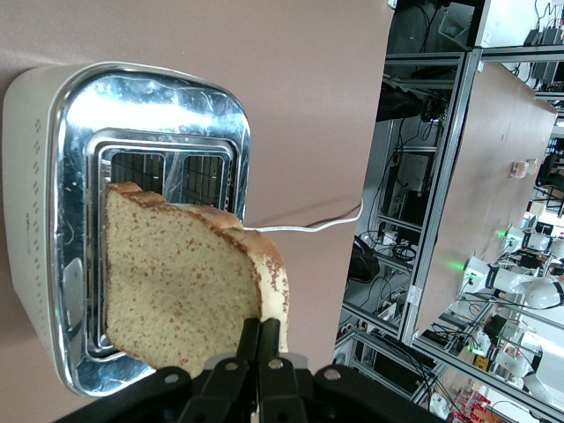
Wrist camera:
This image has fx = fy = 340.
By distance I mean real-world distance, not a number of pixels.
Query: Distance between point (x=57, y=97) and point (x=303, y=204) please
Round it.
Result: around 50 cm
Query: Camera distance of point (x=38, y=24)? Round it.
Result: around 31 cm
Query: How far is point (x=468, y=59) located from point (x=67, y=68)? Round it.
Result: around 134 cm
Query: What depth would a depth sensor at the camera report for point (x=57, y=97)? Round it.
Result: around 19 cm
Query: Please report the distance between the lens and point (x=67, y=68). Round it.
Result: around 22 cm
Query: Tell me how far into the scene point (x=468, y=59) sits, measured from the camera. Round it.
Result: around 120 cm
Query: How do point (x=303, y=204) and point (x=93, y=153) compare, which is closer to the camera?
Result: point (x=93, y=153)
